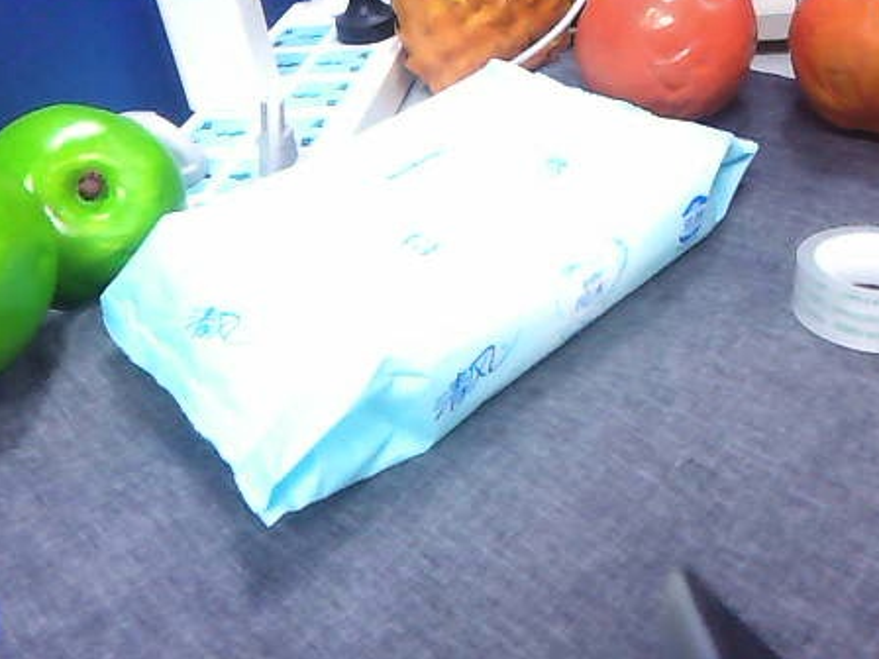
Can u tell how long the tissue pack is
(in cm) Just the number.
21.3

Say the depth of the grey mat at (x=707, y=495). (in cm) Just the number.
23.8

How far does the tissue pack lie from the point of view of this shot? (in cm) Just the number.
26.8

